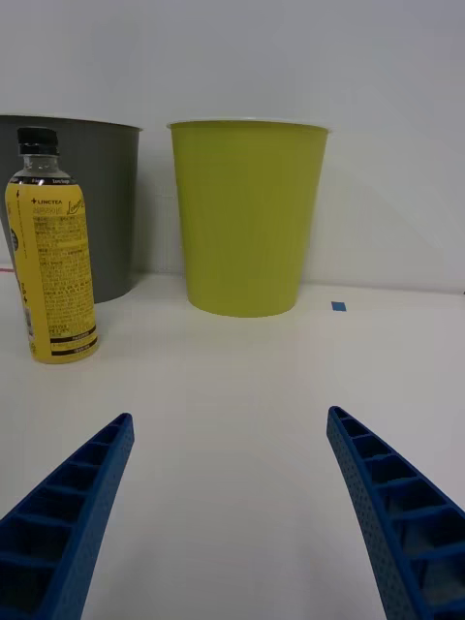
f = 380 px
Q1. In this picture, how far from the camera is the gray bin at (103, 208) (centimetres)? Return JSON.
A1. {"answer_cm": 47.7}

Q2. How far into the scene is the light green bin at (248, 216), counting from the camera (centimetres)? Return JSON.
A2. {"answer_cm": 43.5}

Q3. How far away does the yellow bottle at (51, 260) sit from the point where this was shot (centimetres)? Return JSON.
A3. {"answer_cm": 32.3}

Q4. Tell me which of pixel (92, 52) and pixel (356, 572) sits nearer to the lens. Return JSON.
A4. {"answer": "pixel (356, 572)"}

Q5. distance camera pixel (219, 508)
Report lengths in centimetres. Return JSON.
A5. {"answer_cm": 21.6}

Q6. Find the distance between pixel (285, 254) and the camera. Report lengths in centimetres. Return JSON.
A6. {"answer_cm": 47.1}

